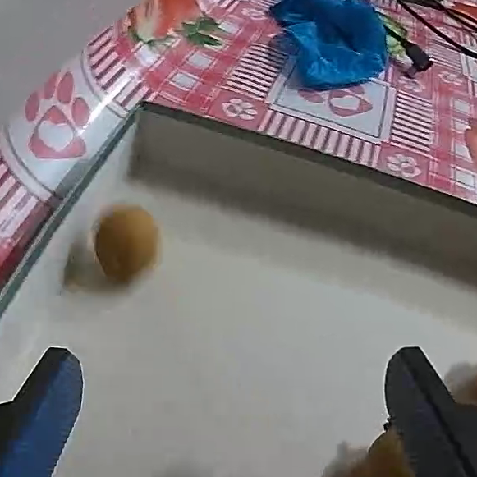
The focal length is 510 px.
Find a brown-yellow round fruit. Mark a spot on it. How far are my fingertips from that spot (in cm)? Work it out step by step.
Where the fingertips would meet: pixel (231, 357), depth ≈ 13.1 cm
Brown-yellow round fruit: pixel (128, 230), depth ≈ 17.9 cm
Ahead = object depth - fingertip depth = 17.9 - 13.1 = 4.8 cm
Right of the fingertips ≈ -3.7 cm
Down from the fingertips ≈ -3.3 cm
Straight-line distance = √(ahead² + right² + down²) = √(4.8² + (-3.7)² + (-3.3)²) = 6.9 cm
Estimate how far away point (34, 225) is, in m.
0.201
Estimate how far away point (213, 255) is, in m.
0.205
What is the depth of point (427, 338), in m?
0.191
